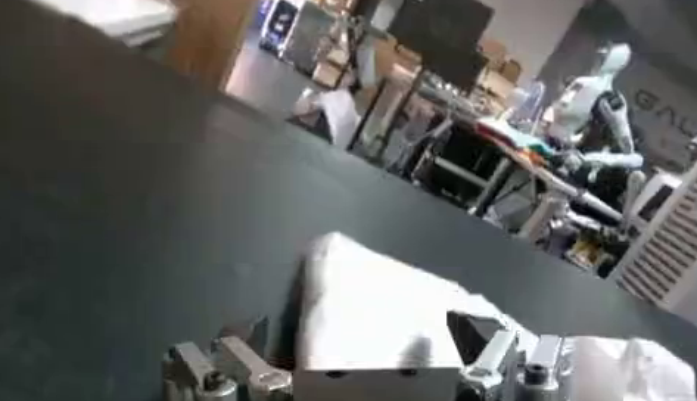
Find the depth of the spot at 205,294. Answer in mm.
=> 233
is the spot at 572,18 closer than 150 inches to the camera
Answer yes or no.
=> No.
